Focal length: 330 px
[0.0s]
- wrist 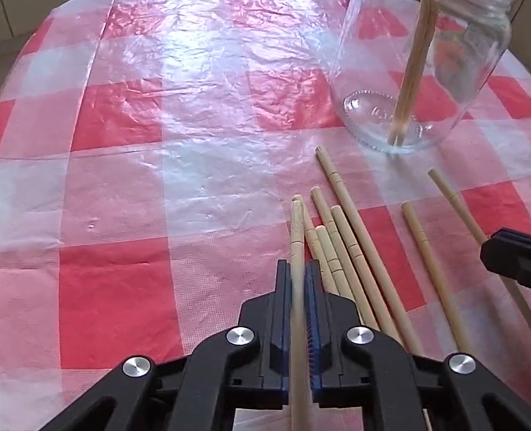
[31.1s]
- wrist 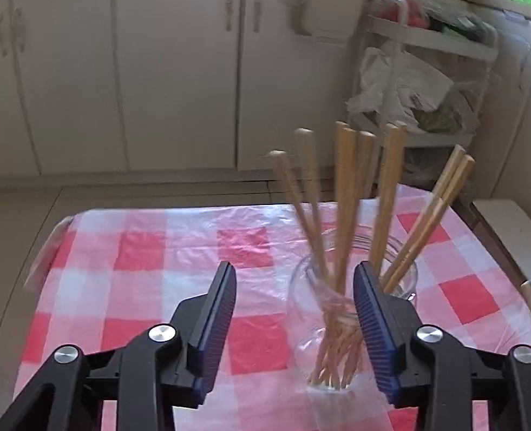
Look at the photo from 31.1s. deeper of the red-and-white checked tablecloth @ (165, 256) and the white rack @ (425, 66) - the white rack
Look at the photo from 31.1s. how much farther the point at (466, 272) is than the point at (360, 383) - 8.9 centimeters
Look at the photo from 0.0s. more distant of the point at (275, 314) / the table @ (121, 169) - the table @ (121, 169)
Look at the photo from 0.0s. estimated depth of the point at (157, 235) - 14.9 centimeters
